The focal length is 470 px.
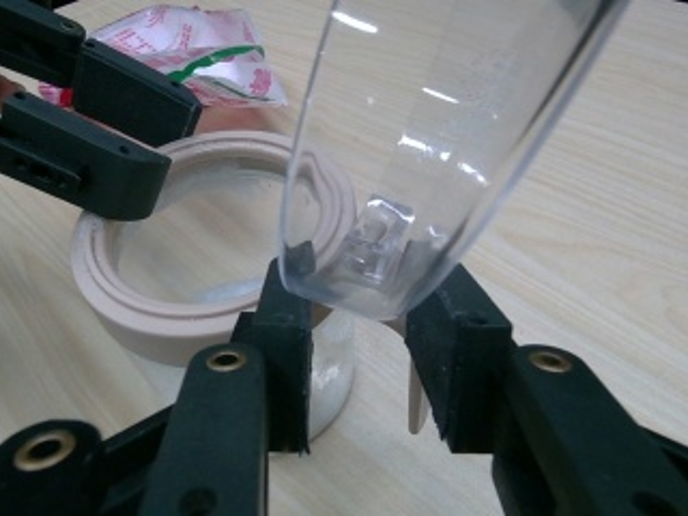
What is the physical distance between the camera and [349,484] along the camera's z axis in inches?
6.67

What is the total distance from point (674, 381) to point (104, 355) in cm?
24.2

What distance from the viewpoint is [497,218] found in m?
0.257

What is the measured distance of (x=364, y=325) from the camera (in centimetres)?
21.3

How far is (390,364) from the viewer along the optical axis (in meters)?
0.201

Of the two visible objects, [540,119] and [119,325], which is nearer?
[540,119]

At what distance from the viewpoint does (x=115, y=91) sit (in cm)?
14.8

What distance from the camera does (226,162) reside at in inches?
6.02

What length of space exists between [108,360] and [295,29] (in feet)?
1.097

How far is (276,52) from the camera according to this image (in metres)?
0.386

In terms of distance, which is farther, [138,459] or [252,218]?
[252,218]

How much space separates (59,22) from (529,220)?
22.7 centimetres

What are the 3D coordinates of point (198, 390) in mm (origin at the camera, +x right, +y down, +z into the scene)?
(-20, 18, 62)

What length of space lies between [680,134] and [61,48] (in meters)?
0.341

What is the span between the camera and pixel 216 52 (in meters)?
0.238

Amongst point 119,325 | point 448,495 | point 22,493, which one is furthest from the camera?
point 448,495

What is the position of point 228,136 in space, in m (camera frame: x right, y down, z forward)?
(-0.038, -0.040, 0.152)
